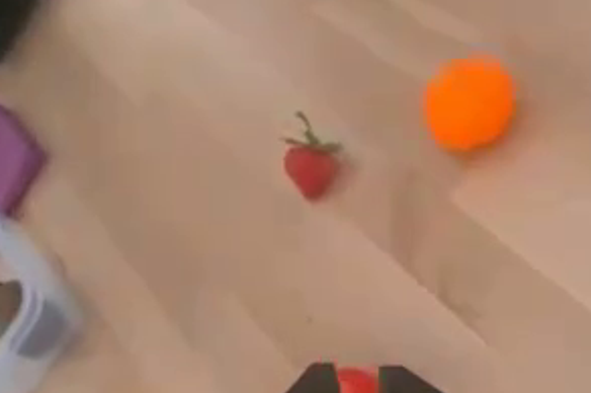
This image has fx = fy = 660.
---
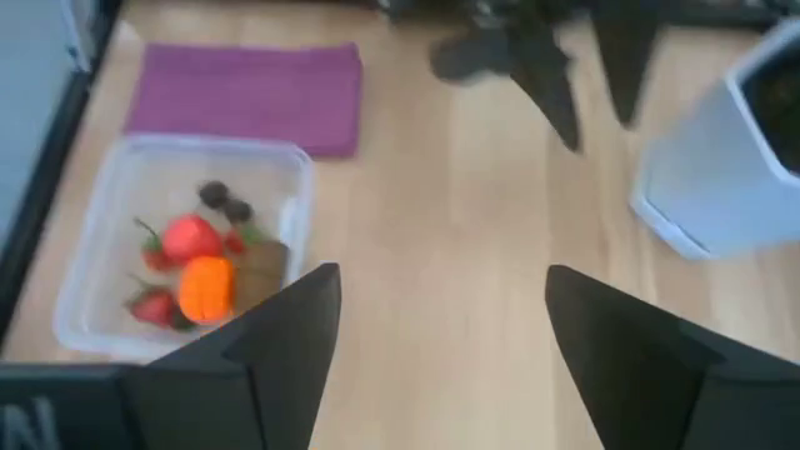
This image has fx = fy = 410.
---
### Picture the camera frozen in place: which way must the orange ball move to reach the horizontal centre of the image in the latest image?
Right

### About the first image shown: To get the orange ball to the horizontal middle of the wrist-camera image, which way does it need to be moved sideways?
Left

